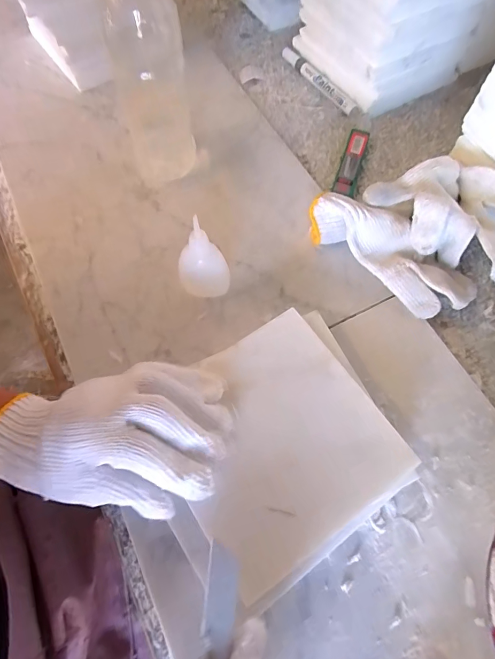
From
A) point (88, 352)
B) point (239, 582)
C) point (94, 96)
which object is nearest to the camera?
point (239, 582)

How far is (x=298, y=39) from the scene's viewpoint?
0.506 m

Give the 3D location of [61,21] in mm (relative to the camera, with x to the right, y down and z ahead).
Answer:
(-213, -354, 440)

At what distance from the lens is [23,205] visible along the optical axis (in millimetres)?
399

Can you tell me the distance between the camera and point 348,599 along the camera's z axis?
0.876 ft

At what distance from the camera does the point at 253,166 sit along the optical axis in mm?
438

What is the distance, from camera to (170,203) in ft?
1.340

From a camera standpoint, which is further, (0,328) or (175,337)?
(0,328)

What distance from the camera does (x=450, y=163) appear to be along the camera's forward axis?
14.87 inches

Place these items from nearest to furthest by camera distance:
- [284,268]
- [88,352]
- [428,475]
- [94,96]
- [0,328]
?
[428,475] → [88,352] → [284,268] → [94,96] → [0,328]

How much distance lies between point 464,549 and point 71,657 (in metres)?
0.316

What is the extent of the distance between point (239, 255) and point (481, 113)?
0.275 m

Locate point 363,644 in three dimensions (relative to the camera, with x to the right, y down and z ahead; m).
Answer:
(0.078, 0.212, 0.258)

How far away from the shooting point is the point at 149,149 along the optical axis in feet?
1.311

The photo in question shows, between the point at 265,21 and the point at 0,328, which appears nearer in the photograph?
the point at 265,21

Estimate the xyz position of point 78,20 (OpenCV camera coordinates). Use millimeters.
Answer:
(-194, -356, 442)

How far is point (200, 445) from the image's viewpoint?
256 millimetres

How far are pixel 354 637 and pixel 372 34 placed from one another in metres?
0.536

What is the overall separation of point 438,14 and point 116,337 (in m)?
0.473

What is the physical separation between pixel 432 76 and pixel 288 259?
0.332 meters

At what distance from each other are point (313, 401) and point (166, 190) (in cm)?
27.6

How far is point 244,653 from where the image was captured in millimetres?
200

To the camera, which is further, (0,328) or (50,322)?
(0,328)
